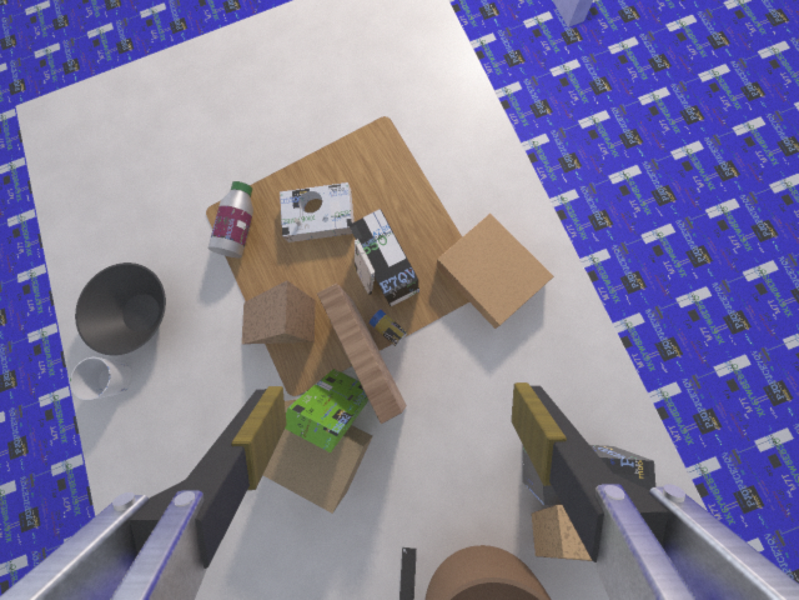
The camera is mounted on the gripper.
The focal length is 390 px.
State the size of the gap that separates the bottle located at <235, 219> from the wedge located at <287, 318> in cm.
6.8cm
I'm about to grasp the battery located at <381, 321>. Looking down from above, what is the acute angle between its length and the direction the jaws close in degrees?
42 degrees
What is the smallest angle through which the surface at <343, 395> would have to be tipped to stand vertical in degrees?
22 degrees
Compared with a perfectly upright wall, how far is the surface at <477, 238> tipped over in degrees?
90 degrees
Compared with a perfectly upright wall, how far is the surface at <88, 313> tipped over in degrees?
39 degrees
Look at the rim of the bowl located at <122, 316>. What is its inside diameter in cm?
12.7cm
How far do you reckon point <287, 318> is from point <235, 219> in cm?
20.4cm
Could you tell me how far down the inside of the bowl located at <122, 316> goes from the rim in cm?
4.1cm
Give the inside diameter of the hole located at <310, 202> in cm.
3.6cm
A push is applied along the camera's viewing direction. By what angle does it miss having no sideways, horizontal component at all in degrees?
12 degrees
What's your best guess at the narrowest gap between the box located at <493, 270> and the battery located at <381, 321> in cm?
9.6cm
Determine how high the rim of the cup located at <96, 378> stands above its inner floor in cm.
4.1cm
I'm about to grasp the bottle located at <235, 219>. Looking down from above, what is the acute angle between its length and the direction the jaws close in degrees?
79 degrees
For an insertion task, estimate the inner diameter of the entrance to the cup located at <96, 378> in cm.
5.4cm
